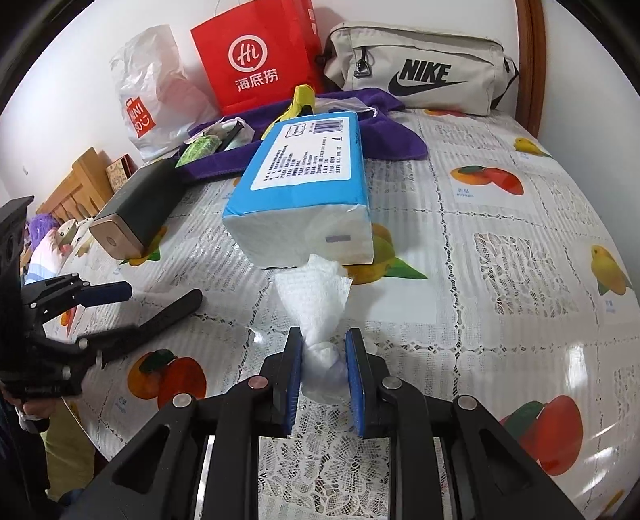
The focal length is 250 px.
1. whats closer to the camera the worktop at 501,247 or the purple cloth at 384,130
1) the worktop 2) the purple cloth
1
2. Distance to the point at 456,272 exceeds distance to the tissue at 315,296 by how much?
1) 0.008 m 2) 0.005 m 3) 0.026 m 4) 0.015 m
3
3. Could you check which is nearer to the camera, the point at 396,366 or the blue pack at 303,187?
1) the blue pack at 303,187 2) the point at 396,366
2
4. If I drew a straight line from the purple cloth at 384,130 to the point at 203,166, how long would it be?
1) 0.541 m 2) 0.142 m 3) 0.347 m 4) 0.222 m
4
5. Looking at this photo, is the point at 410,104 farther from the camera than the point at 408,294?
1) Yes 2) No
1
